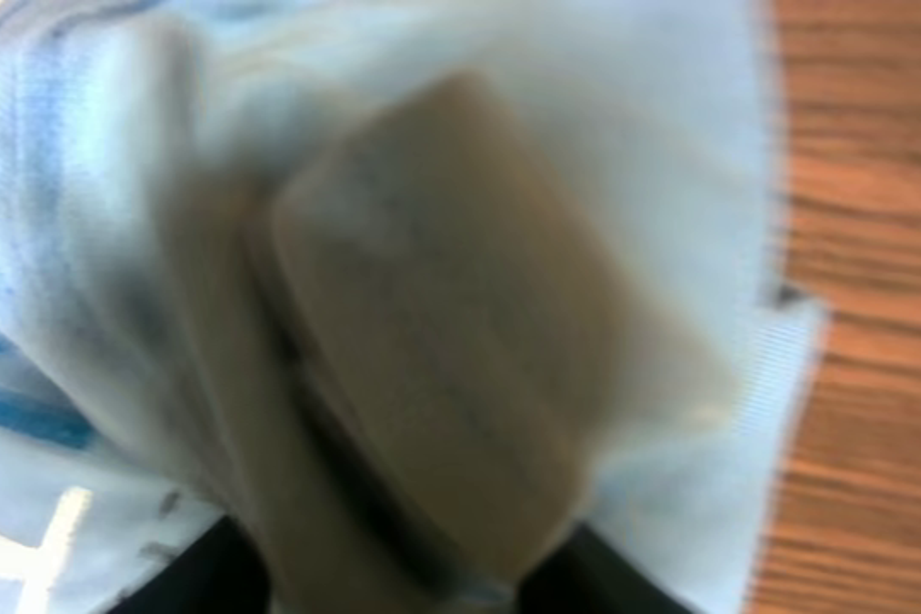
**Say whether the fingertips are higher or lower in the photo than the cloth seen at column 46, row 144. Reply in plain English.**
The fingertips are lower in the photo.

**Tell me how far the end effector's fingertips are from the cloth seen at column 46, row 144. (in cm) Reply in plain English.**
Distance from the fingertips to the cloth seen at column 46, row 144: 8.7 centimeters.

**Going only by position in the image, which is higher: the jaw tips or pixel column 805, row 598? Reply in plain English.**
The jaw tips are higher in the image.

